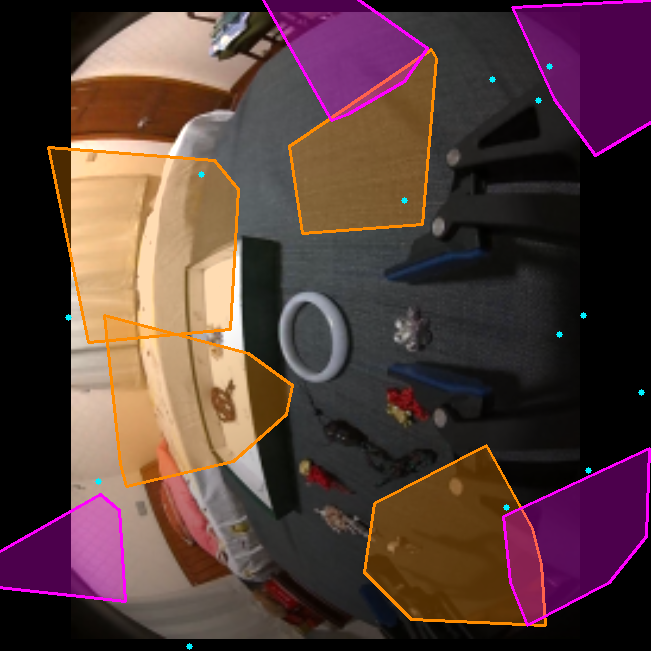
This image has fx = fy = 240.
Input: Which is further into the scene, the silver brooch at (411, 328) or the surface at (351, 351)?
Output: The surface at (351, 351).
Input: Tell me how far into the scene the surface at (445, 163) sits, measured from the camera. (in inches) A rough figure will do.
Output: Approx. 4 inches.
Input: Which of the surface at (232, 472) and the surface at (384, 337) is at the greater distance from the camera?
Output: The surface at (232, 472).
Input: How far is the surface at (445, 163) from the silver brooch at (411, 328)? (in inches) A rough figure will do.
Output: Approx. 4 inches.
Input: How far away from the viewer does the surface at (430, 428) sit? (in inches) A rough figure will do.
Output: Approx. 5 inches.
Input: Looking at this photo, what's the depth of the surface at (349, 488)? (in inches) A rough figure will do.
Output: Approx. 7 inches.
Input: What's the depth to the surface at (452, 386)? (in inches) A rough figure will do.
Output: Approx. 3 inches.
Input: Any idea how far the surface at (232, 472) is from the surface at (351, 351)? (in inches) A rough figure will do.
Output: Approx. 12 inches.
